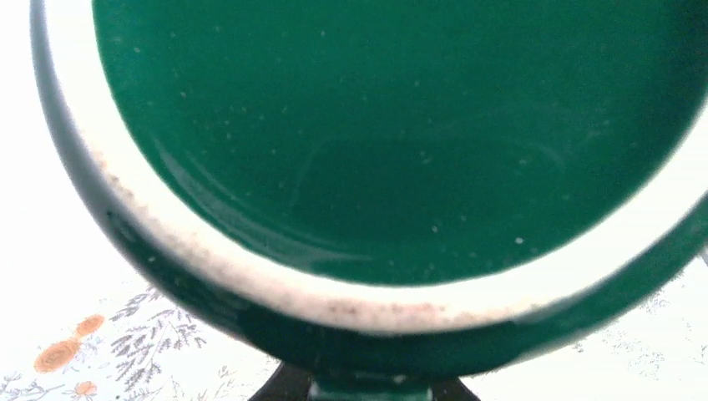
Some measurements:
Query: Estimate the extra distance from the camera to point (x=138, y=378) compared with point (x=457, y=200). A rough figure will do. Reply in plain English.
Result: Behind point (x=457, y=200), at a greater camera distance, sits point (x=138, y=378), by 299 millimeters.
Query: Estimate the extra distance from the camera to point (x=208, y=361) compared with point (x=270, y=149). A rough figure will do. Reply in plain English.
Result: Behind point (x=270, y=149), at a greater camera distance, sits point (x=208, y=361), by 312 millimeters.
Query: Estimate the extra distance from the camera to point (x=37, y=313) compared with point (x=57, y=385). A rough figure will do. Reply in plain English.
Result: Behind point (x=57, y=385), at a greater camera distance, sits point (x=37, y=313), by 63 millimeters.
